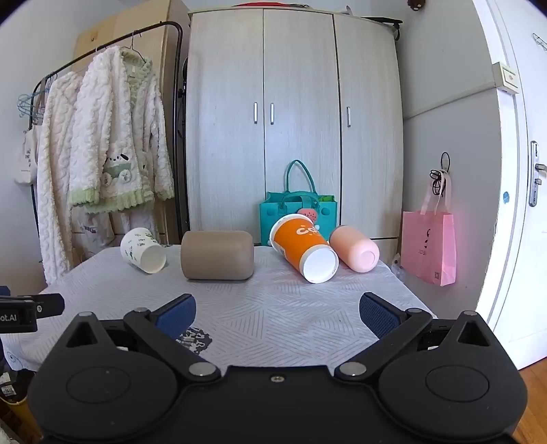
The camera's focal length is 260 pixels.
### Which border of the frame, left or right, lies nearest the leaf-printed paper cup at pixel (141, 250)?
left

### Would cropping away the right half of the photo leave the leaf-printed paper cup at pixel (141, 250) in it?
yes

